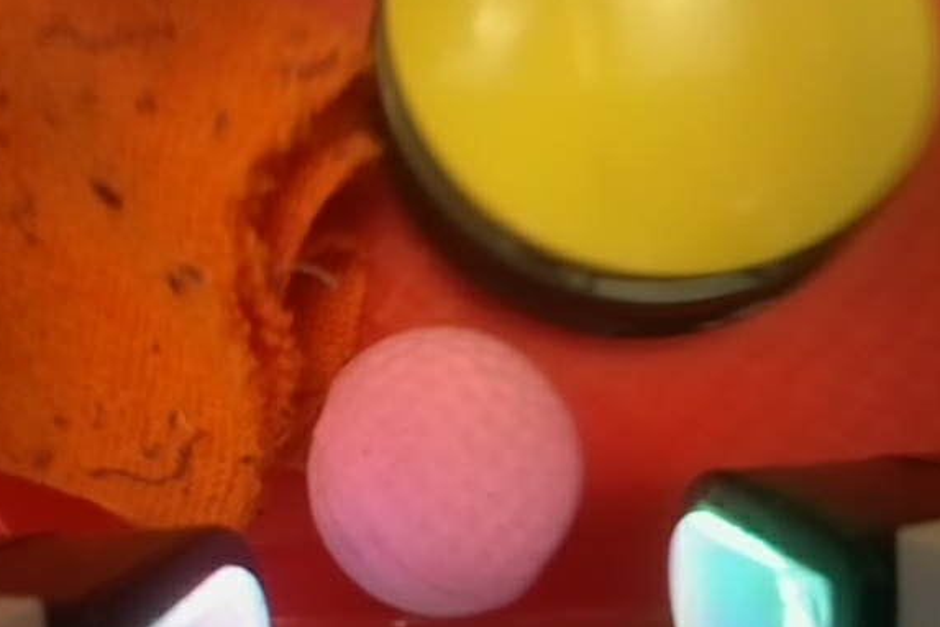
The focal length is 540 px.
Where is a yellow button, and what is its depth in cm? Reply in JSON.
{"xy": [655, 104], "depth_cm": 6.4}
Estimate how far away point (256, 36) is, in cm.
7.3
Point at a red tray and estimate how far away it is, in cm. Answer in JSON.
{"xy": [827, 391], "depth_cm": 9.4}
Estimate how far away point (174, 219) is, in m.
0.067
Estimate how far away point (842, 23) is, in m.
0.060
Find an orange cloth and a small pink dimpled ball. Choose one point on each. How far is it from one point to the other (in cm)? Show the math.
Orange cloth: pixel (122, 225), depth ~ 7.0 cm
Small pink dimpled ball: pixel (447, 468), depth ~ 6.9 cm
Offset in the image plane ~ 5.4 cm
Depth offset = 7.0 - 6.9 = 0.1 cm
Total distance = sqrt(offset in the image plane**2 + depth offset**2) = sqrt(5.4**2 + 0.1**2) = 5.4 cm
